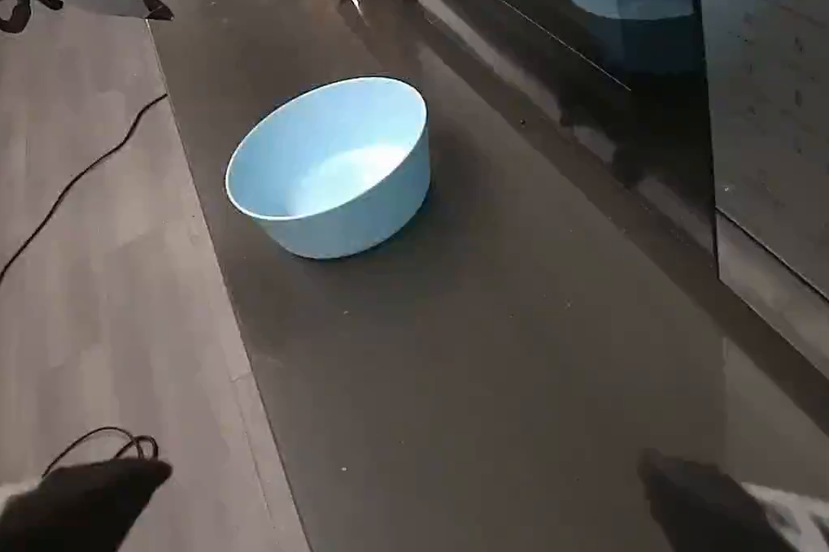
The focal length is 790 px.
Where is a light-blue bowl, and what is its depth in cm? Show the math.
Location: (330, 163)
Edge pixels: (255, 221), (427, 115)
Apparent size = √((427 − 255)² + (221 − 115)²) = 202 px
Physical size ≈ 11.7 cm
Depth = focal length × physical size ÷ apparent size = 790 × 11.7 ÷ 202 = 45.8 cm
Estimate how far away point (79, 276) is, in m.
2.06
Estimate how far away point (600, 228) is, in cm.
38.5
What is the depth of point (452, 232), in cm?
41.9
